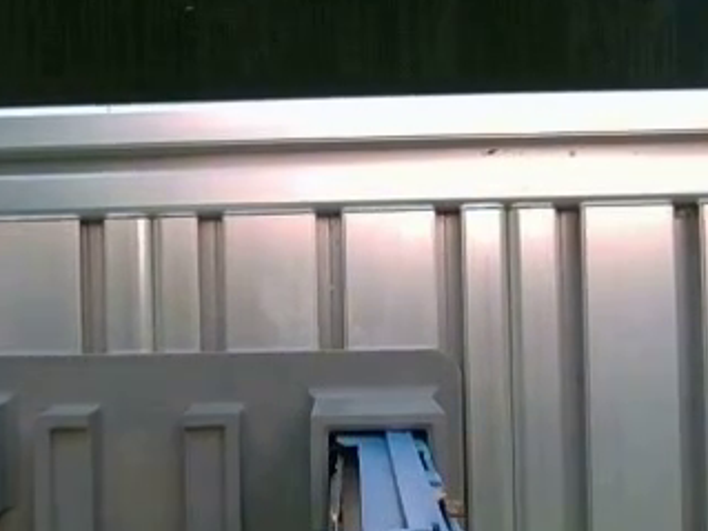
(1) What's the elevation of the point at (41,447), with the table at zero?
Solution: 1.7 cm
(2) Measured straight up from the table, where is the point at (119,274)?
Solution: 0.0 cm
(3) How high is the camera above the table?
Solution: 29.2 cm
